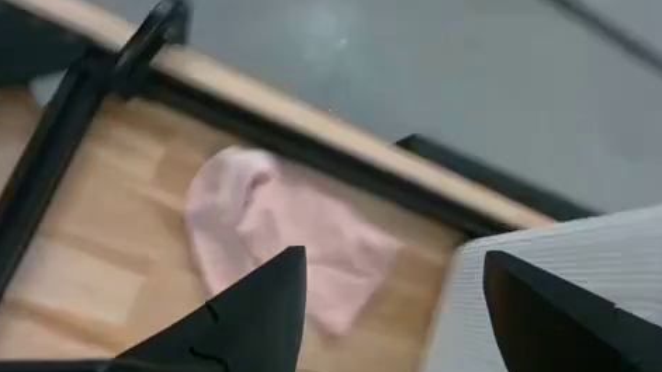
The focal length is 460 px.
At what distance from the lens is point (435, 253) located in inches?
14.41

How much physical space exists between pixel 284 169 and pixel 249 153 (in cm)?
2.9

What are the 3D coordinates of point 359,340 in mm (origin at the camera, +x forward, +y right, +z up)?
(336, 21, -115)

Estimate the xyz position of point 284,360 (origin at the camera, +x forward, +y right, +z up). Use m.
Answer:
(0.086, -0.009, -0.033)

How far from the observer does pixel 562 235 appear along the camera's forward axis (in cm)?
26.0

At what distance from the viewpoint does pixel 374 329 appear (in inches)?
13.41

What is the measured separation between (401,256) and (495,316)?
10.37 inches

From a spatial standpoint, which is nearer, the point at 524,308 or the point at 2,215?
the point at 524,308

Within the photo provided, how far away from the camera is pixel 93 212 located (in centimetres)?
29.4

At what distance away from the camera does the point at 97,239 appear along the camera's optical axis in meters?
0.29

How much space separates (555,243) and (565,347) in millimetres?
214

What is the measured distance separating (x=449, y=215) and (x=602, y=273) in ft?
0.51

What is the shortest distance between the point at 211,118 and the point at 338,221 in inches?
4.60

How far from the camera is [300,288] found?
96 mm

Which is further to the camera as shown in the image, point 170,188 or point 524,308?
point 170,188

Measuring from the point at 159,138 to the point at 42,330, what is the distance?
5.34 inches

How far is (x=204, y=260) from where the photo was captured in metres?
0.31

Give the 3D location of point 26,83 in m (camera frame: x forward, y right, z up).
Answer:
(0.278, -0.181, 0.061)

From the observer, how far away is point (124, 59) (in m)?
0.29

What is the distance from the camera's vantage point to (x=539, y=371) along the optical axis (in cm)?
7.9
